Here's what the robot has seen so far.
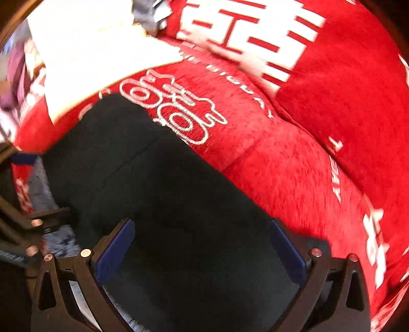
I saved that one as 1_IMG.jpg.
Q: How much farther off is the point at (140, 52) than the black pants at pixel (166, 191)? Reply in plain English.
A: Just about 11.0 cm.
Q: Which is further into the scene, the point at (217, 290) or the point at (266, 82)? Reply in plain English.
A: The point at (266, 82) lies farther out.
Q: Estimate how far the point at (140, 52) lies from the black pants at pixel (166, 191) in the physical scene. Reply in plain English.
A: I'd say 30.0 cm.
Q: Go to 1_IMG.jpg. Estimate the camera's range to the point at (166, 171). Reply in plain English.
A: Somewhere near 12.9 cm.
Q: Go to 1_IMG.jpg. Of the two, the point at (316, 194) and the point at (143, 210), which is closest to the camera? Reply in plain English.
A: It's the point at (143, 210).
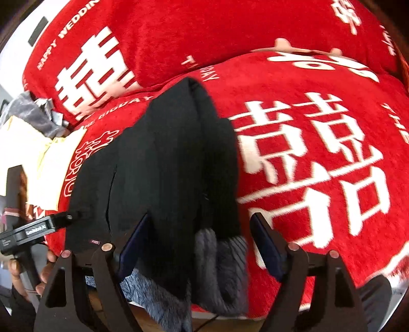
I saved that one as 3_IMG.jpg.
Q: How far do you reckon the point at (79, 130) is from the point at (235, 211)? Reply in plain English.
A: About 56.6 cm, straight-line.
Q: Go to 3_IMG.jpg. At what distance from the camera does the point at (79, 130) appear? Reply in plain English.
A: 41.1 cm from the camera.
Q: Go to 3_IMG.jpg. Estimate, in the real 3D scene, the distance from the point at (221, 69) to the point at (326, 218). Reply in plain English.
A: They're about 37.0 cm apart.
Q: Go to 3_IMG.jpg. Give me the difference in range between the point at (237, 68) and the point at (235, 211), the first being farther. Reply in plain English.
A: Close to 18.1 cm.
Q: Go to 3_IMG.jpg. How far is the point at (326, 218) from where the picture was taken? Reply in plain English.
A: 11.0 cm.
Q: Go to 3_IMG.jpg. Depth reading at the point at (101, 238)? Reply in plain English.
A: About 13.9 cm.
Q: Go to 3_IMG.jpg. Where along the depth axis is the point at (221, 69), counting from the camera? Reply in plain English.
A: Its depth is about 32.0 cm.
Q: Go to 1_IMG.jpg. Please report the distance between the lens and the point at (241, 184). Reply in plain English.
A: It's about 18.4 cm away.
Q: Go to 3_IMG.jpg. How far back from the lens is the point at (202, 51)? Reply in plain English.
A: Approximately 31.9 cm.
